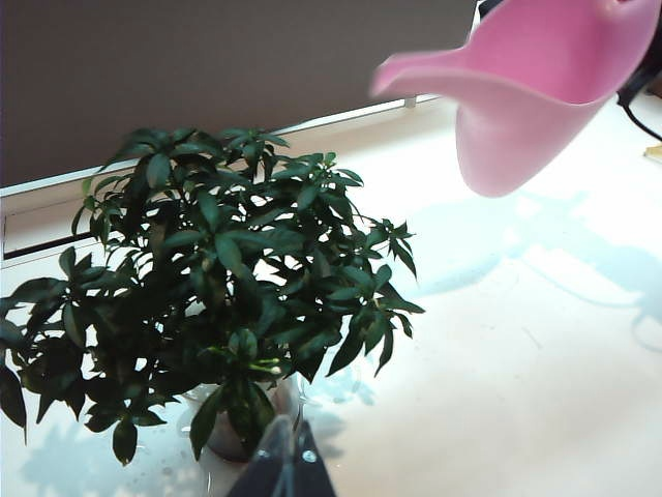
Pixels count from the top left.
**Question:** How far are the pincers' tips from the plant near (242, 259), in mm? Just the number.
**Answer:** 135

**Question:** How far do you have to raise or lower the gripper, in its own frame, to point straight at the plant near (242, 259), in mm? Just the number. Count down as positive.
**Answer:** 32

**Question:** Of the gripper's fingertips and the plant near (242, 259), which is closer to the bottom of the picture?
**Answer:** the gripper's fingertips

